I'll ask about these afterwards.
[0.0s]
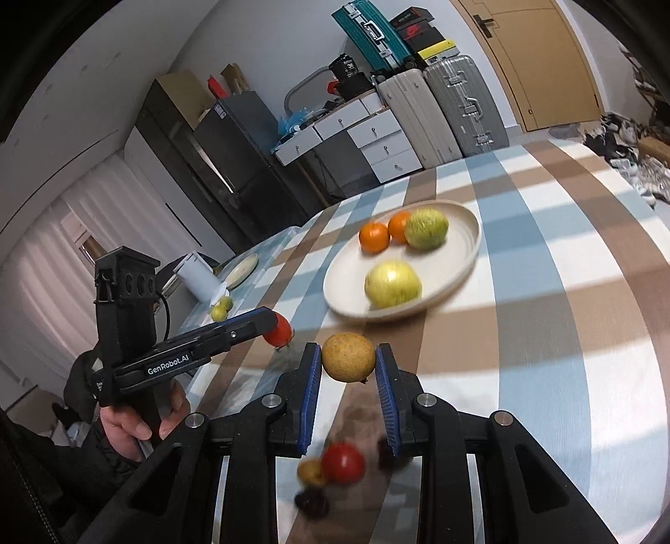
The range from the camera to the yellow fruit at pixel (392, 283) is 23 cm.
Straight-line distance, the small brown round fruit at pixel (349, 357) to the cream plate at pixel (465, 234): 23 cm.
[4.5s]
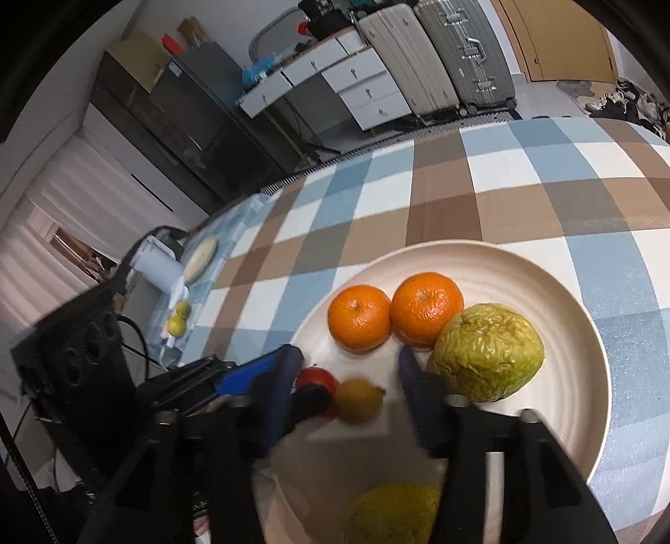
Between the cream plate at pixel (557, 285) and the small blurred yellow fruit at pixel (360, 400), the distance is 13 cm.
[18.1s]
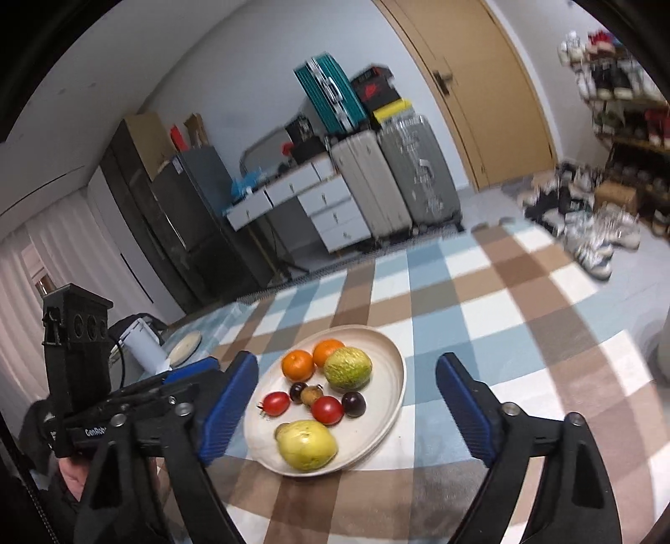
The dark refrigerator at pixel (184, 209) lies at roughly 205 cm from the camera.
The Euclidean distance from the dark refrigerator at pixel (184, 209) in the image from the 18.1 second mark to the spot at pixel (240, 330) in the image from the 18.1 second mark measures 217 cm.
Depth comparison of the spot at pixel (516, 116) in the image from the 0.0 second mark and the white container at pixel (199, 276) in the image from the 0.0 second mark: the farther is the spot at pixel (516, 116) in the image from the 0.0 second mark.
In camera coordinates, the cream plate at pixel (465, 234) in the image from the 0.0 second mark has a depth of 28 cm.
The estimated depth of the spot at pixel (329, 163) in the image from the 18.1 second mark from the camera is 178 cm.
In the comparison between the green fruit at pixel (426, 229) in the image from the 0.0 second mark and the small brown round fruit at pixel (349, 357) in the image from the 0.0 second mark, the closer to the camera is the small brown round fruit.
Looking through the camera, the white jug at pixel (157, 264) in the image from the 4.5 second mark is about 86 cm away.
